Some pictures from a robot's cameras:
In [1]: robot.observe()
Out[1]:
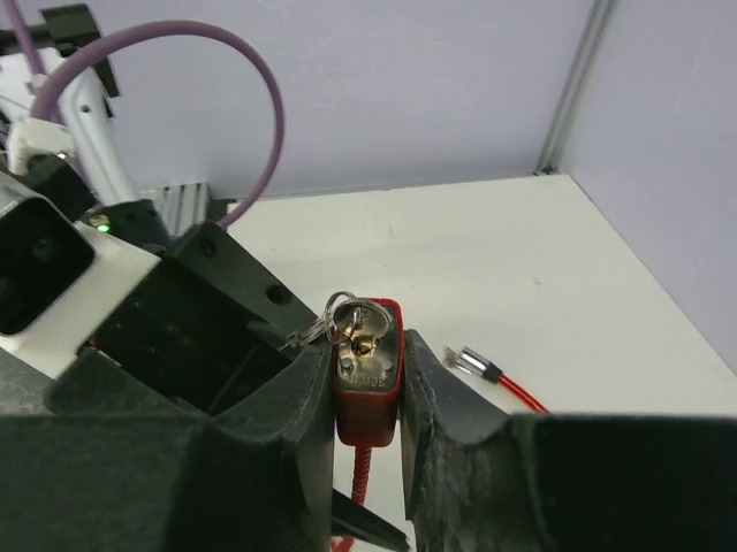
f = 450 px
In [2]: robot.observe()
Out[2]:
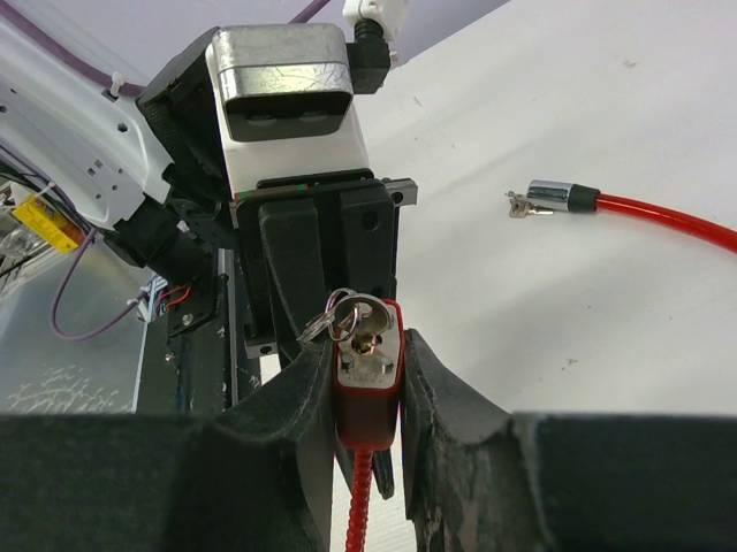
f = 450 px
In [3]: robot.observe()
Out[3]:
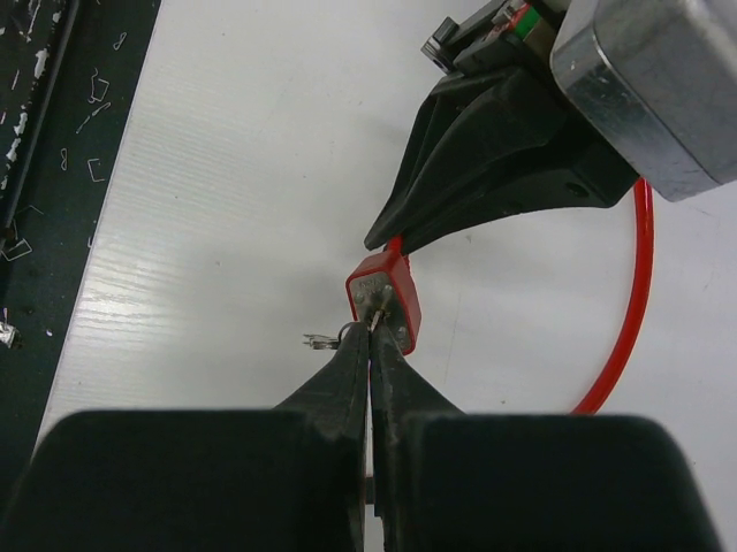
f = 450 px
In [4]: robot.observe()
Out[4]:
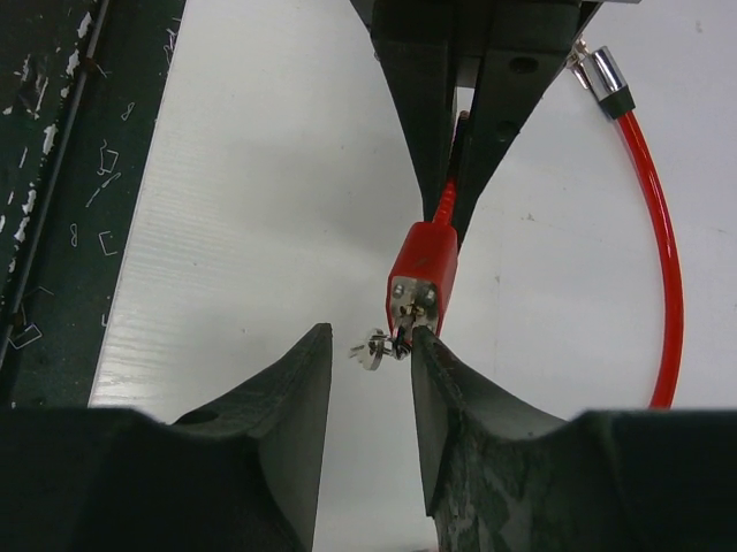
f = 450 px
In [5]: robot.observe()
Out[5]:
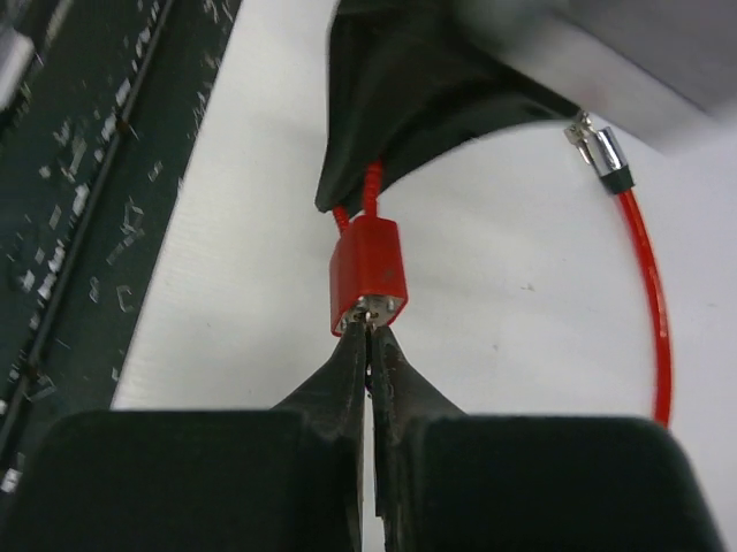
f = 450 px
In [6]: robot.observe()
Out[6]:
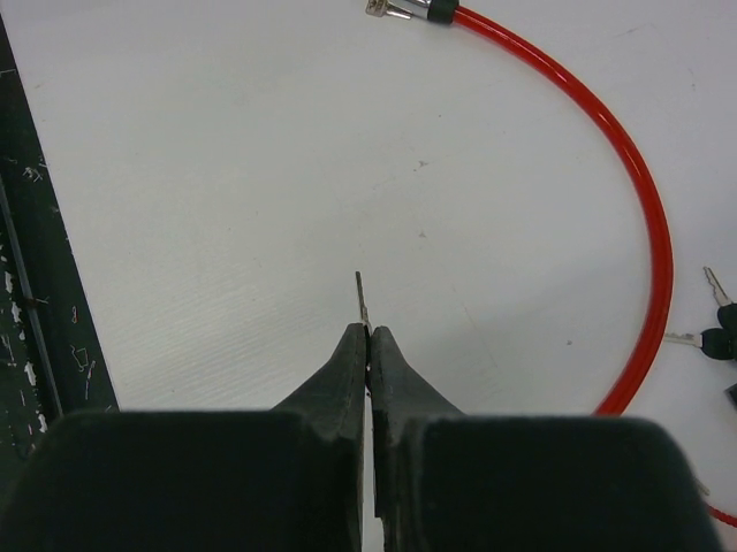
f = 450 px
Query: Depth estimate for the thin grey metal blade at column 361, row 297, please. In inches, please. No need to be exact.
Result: The depth is 13 inches.
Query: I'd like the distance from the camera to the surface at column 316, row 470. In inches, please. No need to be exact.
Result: 2 inches from the camera.
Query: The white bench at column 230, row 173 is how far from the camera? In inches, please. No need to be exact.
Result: Roughly 14 inches from the viewpoint.
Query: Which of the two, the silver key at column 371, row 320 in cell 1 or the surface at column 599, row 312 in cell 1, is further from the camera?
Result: The surface at column 599, row 312 in cell 1 is more distant.
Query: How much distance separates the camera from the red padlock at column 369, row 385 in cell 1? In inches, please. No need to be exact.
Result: 5 inches.
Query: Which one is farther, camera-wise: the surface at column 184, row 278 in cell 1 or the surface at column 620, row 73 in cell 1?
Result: The surface at column 620, row 73 in cell 1 is the farther one.
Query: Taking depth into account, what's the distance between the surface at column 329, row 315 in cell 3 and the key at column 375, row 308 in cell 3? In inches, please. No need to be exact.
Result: roughly 6 inches
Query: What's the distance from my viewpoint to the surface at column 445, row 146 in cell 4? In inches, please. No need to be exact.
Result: It's about 6 inches away.
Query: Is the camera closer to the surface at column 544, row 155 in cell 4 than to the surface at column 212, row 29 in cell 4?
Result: No.
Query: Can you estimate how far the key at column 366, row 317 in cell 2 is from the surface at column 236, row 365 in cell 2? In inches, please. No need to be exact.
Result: It's about 16 inches.
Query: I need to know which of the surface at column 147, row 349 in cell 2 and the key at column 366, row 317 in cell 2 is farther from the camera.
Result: I'd go with the surface at column 147, row 349 in cell 2.
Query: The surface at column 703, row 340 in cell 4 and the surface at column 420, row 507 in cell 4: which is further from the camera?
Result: The surface at column 703, row 340 in cell 4 is further.
